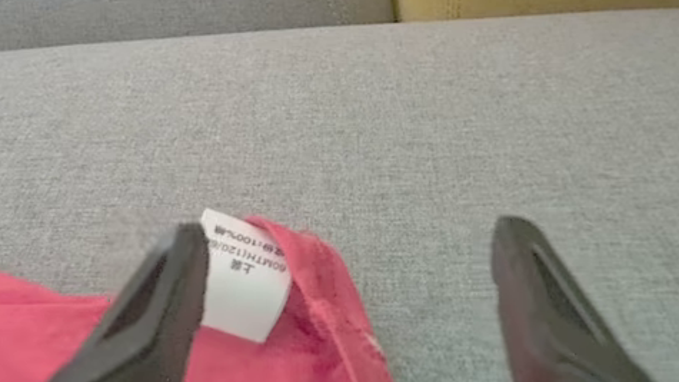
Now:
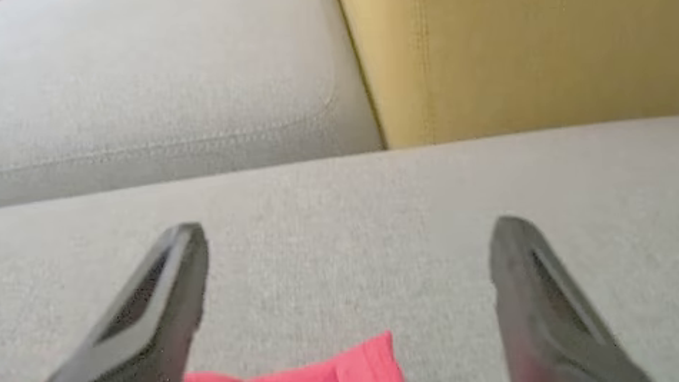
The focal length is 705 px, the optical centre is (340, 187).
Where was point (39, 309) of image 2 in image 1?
out of view
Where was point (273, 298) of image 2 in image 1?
hidden
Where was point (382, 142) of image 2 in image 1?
out of view
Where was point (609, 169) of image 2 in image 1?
out of view
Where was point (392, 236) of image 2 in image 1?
[388, 190]
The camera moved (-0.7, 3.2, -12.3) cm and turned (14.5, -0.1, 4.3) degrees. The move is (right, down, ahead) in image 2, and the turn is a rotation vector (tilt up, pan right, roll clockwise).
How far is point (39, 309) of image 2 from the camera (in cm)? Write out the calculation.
Same point in image 1: out of view, so can't triangulate
Depth ≈ 32.0 cm
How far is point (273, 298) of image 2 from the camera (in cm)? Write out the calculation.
Same point in image 1: hidden, so can't triangulate
Depth ≈ 30.6 cm
